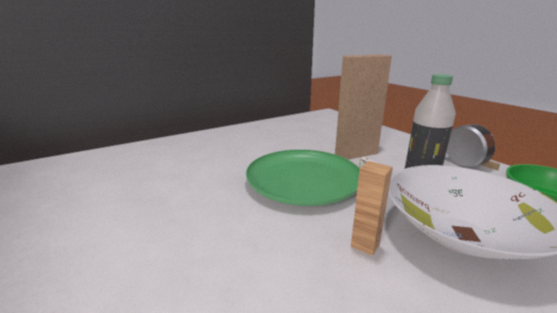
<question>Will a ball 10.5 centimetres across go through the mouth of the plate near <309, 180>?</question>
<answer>Yep</answer>
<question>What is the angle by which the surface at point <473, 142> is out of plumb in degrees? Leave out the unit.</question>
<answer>0</answer>
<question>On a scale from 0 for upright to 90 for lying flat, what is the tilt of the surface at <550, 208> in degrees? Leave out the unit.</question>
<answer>38</answer>
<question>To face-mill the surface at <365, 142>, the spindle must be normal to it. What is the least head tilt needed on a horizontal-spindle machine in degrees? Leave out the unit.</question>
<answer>0</answer>
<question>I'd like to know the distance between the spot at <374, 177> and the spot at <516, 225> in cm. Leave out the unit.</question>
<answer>22.6</answer>
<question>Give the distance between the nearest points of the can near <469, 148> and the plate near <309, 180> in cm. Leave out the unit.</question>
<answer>22.1</answer>
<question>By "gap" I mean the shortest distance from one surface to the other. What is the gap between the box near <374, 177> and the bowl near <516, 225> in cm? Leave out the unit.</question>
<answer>1.6</answer>
